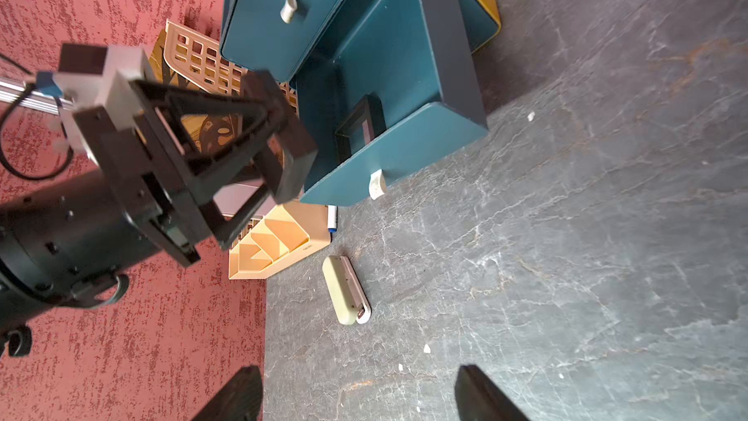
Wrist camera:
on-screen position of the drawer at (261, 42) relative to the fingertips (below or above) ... above
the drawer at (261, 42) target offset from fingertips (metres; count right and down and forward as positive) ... -0.10, -0.12, 0.26
